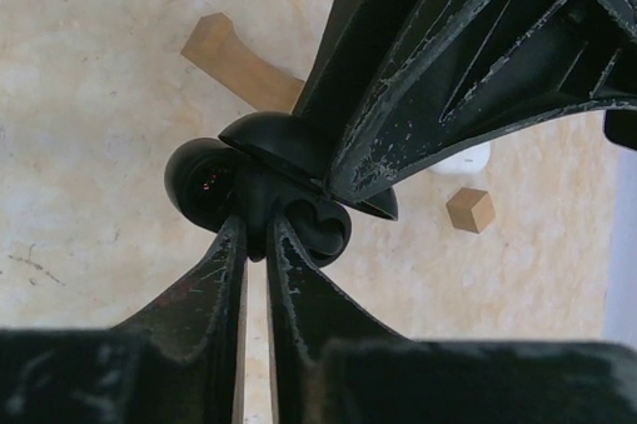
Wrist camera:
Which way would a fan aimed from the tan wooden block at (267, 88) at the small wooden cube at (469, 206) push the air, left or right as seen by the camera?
Right.

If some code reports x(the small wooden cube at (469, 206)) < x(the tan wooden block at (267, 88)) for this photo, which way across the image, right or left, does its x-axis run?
Left.

